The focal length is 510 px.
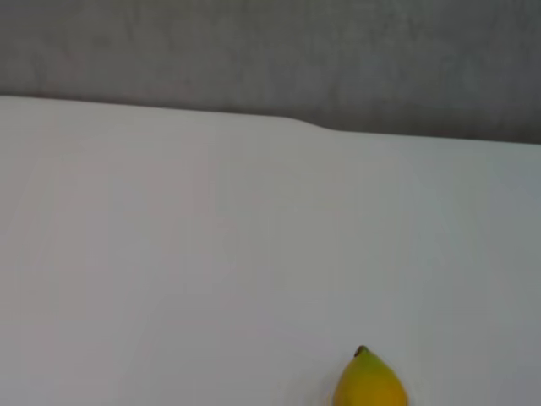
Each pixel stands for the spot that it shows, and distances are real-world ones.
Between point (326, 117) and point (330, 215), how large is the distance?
0.159 metres

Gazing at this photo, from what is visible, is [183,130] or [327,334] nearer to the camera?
[327,334]

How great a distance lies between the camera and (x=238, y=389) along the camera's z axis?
9.97 inches

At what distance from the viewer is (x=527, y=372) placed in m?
0.280

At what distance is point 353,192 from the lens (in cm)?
41.1

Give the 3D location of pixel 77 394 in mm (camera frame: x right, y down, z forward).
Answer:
(-87, 88, 242)

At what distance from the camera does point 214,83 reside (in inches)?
18.90

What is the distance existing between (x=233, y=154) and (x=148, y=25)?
0.434 ft

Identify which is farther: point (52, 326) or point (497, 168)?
point (497, 168)

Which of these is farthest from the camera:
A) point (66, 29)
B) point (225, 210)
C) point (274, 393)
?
point (66, 29)

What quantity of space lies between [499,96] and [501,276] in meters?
0.224

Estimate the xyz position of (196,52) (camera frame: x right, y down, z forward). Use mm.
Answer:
(-61, -137, 460)

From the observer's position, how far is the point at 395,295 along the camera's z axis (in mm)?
319

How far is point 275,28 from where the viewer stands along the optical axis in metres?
0.450

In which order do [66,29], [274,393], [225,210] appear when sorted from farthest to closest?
[66,29] > [225,210] > [274,393]

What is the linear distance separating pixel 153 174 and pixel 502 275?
25.9 cm

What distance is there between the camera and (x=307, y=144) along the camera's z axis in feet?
1.536

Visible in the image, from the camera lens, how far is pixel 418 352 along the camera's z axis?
11.17 inches

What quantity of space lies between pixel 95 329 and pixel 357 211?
0.207m

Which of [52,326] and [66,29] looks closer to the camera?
[52,326]

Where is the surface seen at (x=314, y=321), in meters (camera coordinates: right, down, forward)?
(0.028, 0.067, 0.294)

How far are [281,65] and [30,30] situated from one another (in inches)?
8.56

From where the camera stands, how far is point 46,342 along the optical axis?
0.860 feet
